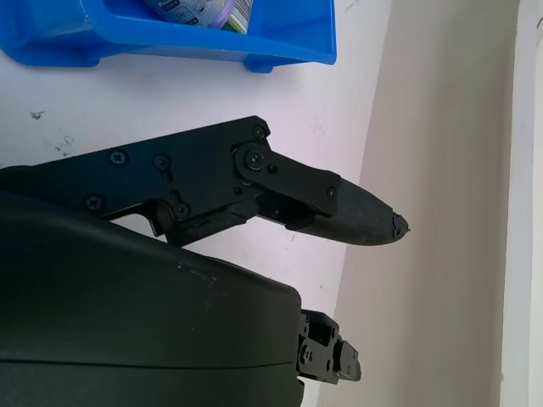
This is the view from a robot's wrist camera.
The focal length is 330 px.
Query: Depth-wise, the point at 473,288 or the point at 39,95: which comes first?
Result: The point at 39,95
Query: Who's closer to the camera, the point at 460,325 or the point at 28,49?
Result: The point at 28,49
Query: Where along the depth axis is the point at 187,91, counting from the camera?
Result: Approximately 23.6 centimeters
